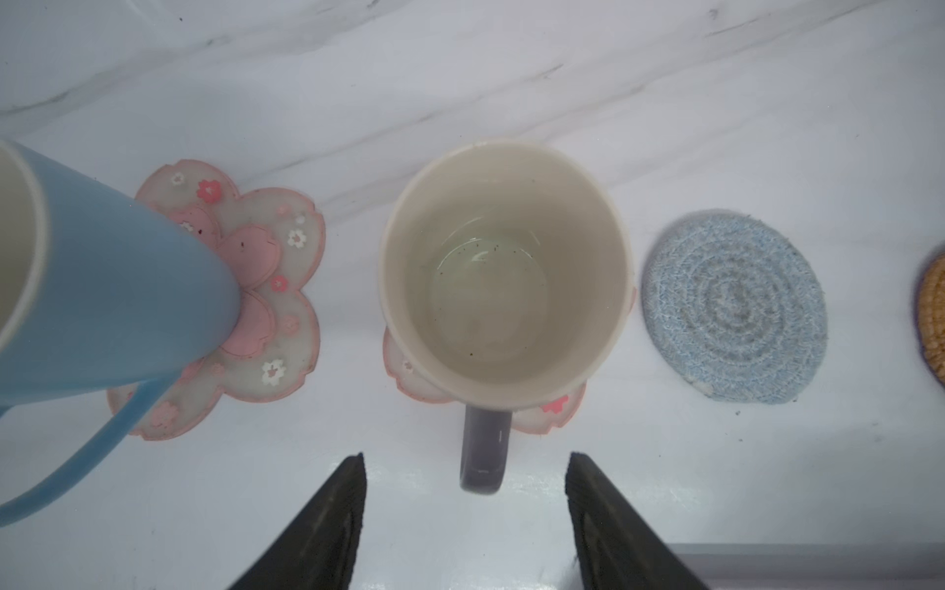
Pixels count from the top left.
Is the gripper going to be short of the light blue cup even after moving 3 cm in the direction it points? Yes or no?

Yes.

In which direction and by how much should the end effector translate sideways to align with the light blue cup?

12.3 cm left.

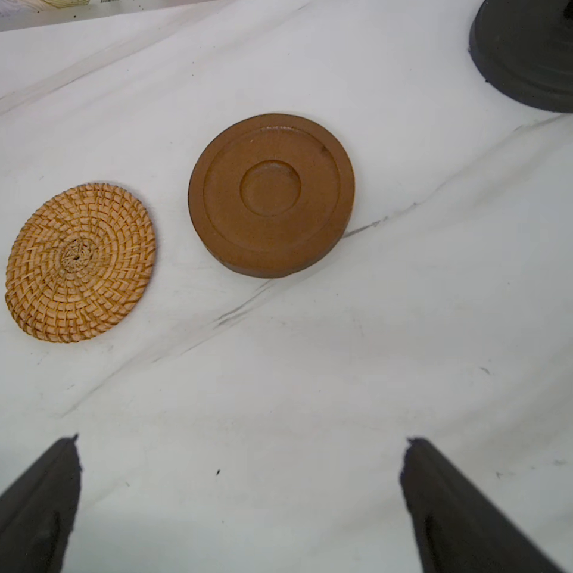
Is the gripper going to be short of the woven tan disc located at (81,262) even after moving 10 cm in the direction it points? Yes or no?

Yes.

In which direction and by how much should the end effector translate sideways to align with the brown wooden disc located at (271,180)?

1.9 cm right.

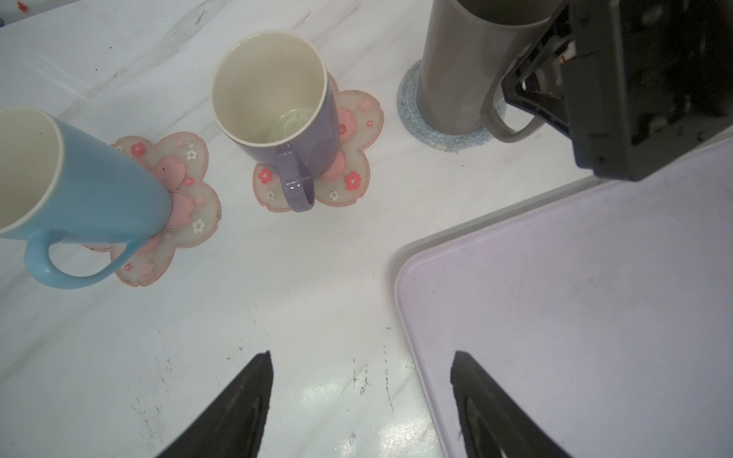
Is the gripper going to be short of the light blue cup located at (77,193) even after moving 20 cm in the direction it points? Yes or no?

No.

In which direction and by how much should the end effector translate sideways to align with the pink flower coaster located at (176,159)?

19.9 cm left.

